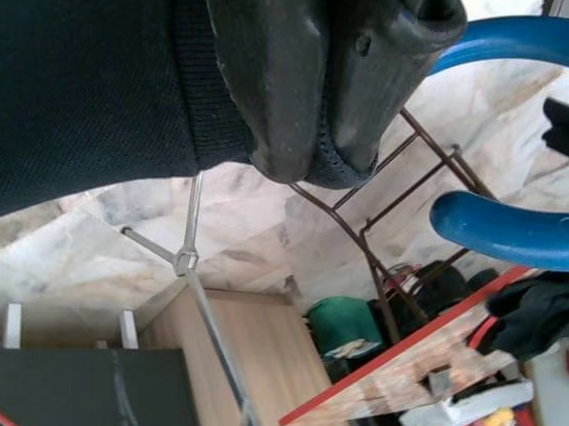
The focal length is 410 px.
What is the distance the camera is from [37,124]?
0.364ft

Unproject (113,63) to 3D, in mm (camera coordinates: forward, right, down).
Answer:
(102, -43, -38)

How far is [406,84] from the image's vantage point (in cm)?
6.4

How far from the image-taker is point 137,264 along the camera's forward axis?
1.189 metres

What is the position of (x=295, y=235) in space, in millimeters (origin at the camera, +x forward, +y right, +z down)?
(1434, 38, 79)

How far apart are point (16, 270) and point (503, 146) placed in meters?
1.712

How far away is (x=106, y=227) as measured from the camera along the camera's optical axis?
41.59 inches

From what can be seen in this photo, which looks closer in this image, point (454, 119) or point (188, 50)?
point (188, 50)

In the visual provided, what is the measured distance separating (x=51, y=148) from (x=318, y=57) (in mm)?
87

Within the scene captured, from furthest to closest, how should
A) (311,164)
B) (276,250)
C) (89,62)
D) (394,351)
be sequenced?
(276,250) → (394,351) → (89,62) → (311,164)

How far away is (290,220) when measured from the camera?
4.456 ft

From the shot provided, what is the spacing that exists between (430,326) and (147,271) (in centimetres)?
82.4

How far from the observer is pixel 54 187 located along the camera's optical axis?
0.409 ft

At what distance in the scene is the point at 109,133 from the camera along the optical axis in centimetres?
10.9

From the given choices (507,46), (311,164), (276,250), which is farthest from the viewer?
(276,250)

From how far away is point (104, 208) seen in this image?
1.018 metres

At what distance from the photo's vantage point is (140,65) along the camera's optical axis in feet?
0.325

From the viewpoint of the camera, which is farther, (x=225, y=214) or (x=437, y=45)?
(x=225, y=214)

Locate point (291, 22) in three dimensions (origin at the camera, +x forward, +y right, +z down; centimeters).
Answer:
(6.0, 0.1, -2.8)

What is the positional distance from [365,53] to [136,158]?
77mm

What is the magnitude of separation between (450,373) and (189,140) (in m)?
1.186

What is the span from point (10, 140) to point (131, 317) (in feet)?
4.291

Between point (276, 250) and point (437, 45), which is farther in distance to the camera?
point (276, 250)
